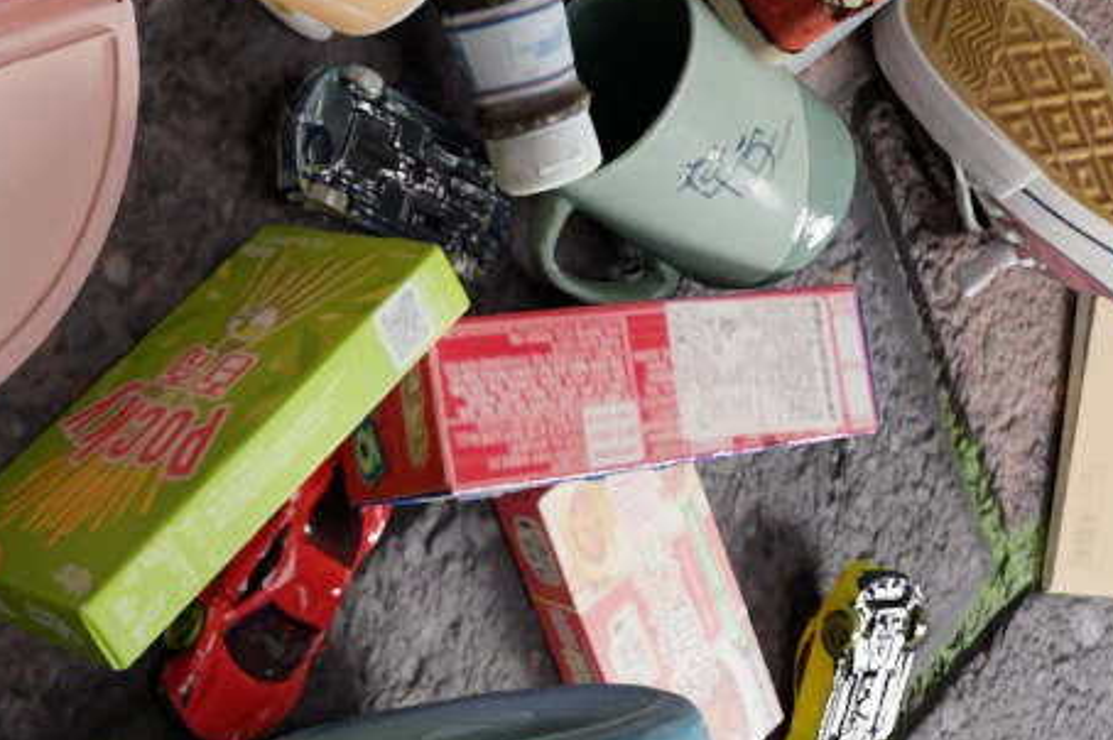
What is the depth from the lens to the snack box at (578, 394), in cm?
76.3
